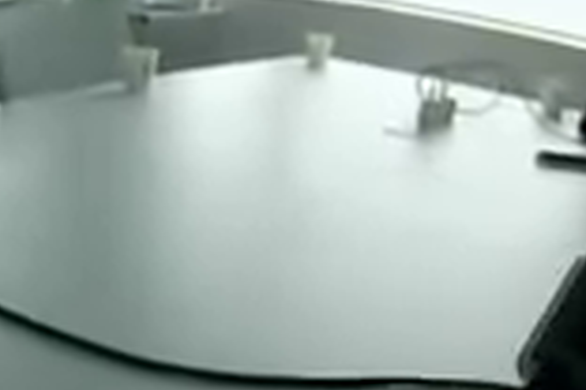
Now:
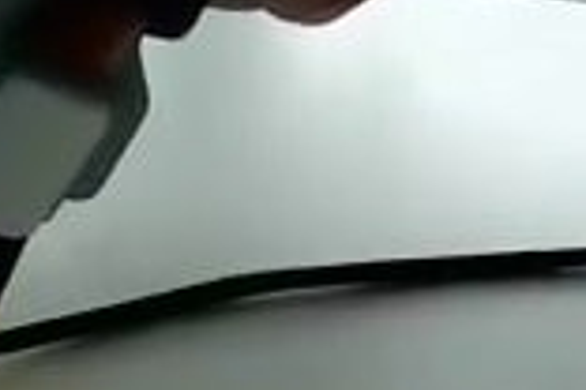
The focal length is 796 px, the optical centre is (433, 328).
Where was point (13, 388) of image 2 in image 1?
out of view
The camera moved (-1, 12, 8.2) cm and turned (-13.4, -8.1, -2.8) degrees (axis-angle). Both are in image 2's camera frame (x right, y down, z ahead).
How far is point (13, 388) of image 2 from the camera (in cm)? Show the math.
Match in image 1: out of view, so can't triangulate
Depth ≈ 16.8 cm
